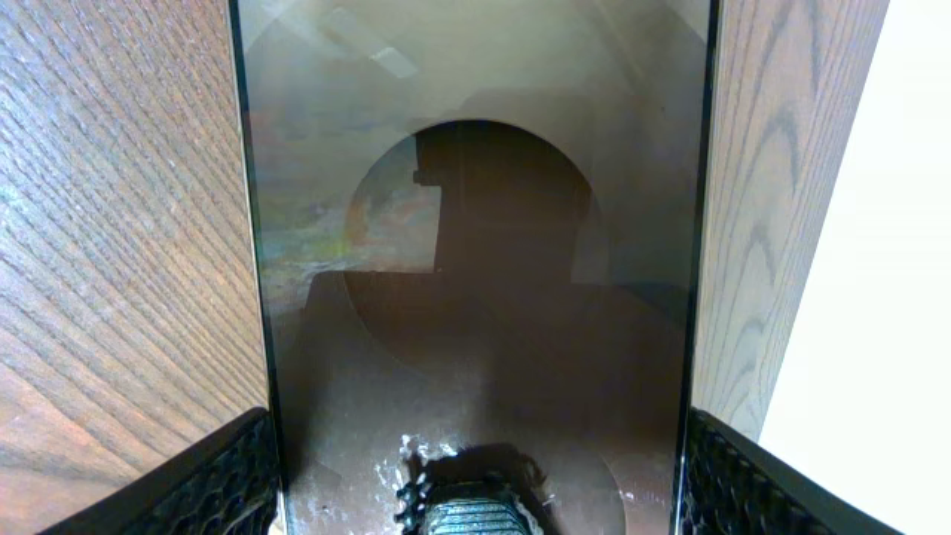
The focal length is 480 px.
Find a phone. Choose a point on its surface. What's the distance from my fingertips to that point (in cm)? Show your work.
Where the fingertips would meet: at (474, 438), depth ~ 9.5 cm
Phone: at (477, 133), depth ~ 7.9 cm
Forward = object depth - fingertip depth = 7.9 - 9.5 = -1.6 cm
Right of the fingertips ~ 0.1 cm
Down from the fingertips ~ -5.6 cm
Straight-line distance = sqrt(forward**2 + right**2 + down**2) = sqrt((-1.6)**2 + 0.1**2 + (-5.6)**2) = 5.8 cm
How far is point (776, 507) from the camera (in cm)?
6.8
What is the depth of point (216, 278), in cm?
19.2
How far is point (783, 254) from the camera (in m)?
0.461
